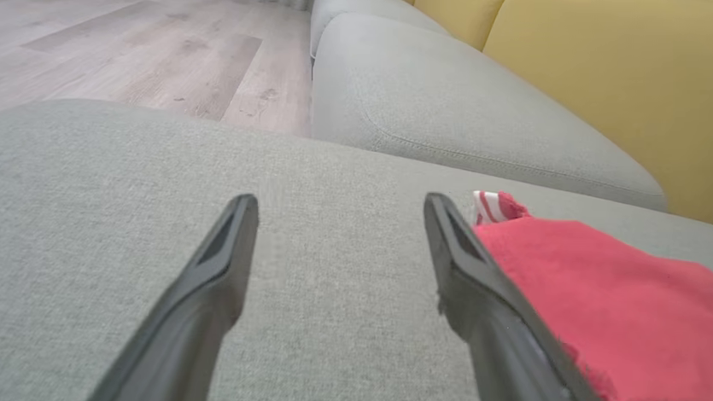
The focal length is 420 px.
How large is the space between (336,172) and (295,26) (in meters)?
2.607

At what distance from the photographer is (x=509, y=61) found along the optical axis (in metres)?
1.376

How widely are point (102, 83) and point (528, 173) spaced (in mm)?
1240

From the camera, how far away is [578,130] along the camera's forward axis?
780 millimetres

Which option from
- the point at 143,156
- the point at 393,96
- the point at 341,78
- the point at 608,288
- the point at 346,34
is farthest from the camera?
the point at 346,34

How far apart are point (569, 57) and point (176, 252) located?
1154 mm

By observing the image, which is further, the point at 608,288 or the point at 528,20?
the point at 528,20

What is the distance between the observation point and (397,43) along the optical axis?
1.039 m

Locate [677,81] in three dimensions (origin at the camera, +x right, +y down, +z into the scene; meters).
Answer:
(0.599, -0.222, 0.772)

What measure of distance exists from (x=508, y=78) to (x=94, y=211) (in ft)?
3.319

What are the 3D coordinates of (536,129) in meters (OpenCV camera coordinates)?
(0.298, -0.119, 0.694)

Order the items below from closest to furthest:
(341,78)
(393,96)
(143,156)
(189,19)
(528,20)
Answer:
(143,156) → (393,96) → (341,78) → (528,20) → (189,19)

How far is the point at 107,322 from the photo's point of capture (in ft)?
0.586

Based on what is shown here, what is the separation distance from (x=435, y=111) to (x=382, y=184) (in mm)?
337

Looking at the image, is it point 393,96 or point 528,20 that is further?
point 528,20

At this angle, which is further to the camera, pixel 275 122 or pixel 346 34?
pixel 275 122

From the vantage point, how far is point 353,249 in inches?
10.27

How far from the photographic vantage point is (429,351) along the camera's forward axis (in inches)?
8.30

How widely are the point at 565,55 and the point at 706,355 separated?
108.4cm

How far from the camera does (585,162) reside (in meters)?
0.662

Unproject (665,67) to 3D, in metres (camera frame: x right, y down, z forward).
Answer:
(0.599, -0.257, 0.800)

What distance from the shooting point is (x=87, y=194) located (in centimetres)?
24.6

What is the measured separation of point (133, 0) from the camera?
2174mm
